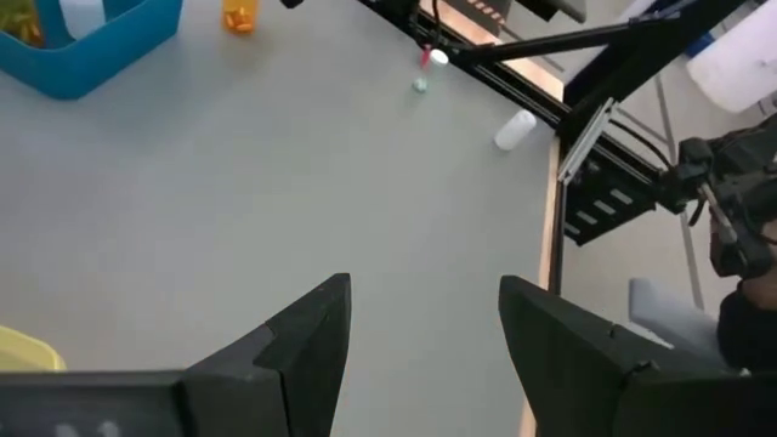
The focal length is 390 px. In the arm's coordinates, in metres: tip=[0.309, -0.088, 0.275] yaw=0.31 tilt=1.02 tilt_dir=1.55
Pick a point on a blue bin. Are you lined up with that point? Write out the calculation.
Blue bin: pixel (68, 67)
Spot straight below the gripper: (246, 413)
Gap right in the picture ≈ -0.207 m
Gap up in the picture ≈ 0.248 m
Picture right, in the arm's axes = (cos(yaw), sin(yaw)) = (cos(0.31), sin(0.31)) = (0.952, 0.305)
Picture up, in the arm's axes = (-sin(yaw), cos(yaw)) = (-0.305, 0.952)
Move = gap right · picture right + gap up · picture up = -0.207 · (0.952, 0.305) + 0.248 · (-0.305, 0.952) = (-0.273, 0.173) m
Target = tip + move = (0.309, -0.088) + (-0.273, 0.173) = (0.036, 0.085) m
Distance to move = √((-0.273)² + 0.173²) = 0.323 m
Lined up (within 0.02 m)? 0.323 ≥ 0.02, so no
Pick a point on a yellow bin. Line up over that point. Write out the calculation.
Yellow bin: pixel (28, 356)
Spot straight below the gripper: (246, 413)
Gap right in the picture ≈ -0.142 m
Gap up in the picture ≈ 0.020 m
Picture right, in the arm's axes = (cos(yaw), sin(yaw)) = (cos(0.31), sin(0.31)) = (0.952, 0.305)
Picture up, in the arm's axes = (-sin(yaw), cos(yaw)) = (-0.305, 0.952)
Move = gap right · picture right + gap up · picture up = -0.142 · (0.952, 0.305) + 0.020 · (-0.305, 0.952) = (-0.141, -0.024) m
Target = tip + move = (0.309, -0.088) + (-0.141, -0.024) = (0.168, -0.112) m
Distance to move = √((-0.141)² + (-0.024)²) = 0.143 m
Lined up before moving (within 0.02 m)? 0.143 ≥ 0.02, so no
